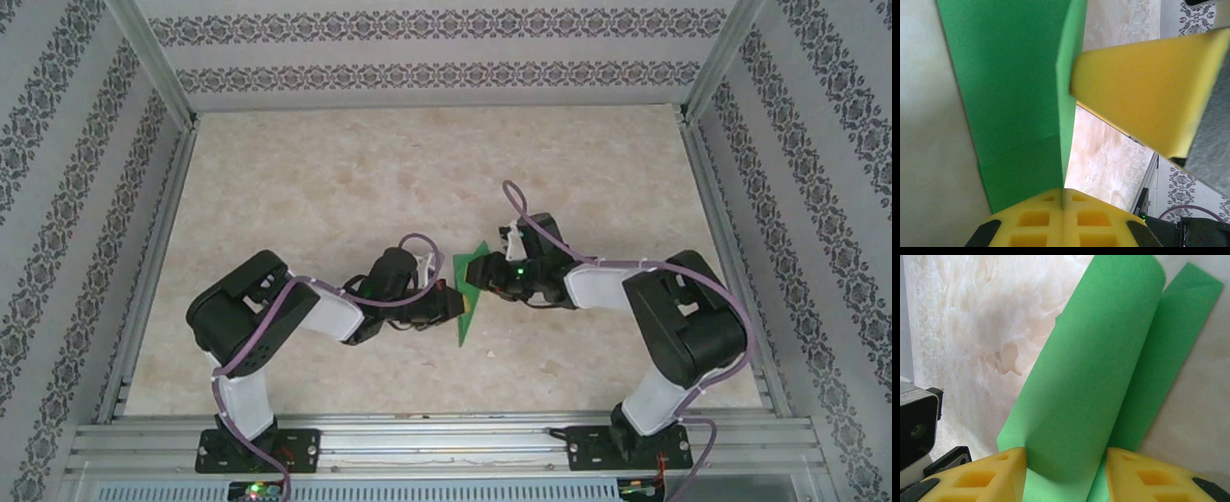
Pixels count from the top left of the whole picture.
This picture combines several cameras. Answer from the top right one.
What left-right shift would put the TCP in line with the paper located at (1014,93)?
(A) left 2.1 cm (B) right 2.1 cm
(A)
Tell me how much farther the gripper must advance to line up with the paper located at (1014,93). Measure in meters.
0.014 m
